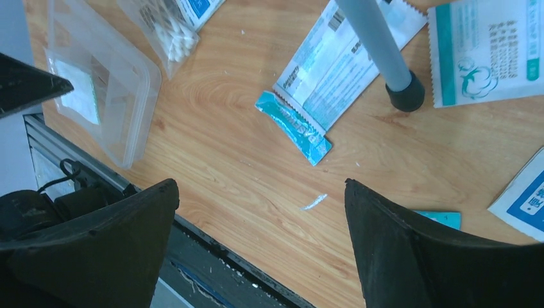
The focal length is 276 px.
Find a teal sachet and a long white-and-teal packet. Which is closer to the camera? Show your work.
Teal sachet: at (294, 128), depth: about 22.8 cm
Long white-and-teal packet: at (340, 58), depth: about 19.6 cm
Comparison: 19.6 < 22.8
Closer: long white-and-teal packet
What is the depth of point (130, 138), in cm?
34.5
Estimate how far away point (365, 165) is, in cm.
21.0
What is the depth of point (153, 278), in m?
0.118
